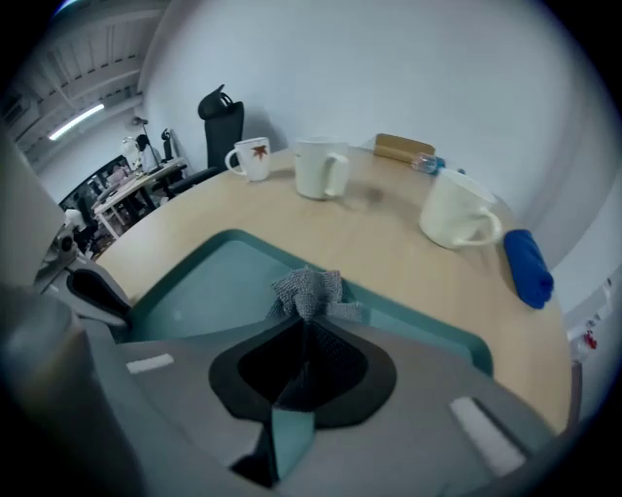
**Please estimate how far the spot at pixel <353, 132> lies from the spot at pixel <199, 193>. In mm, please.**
695

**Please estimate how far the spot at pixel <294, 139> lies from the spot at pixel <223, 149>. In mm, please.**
460

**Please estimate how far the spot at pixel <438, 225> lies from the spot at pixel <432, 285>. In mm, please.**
84

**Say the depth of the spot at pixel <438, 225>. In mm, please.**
157

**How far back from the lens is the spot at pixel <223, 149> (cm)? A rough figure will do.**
74

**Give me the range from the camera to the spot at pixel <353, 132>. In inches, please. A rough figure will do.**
23

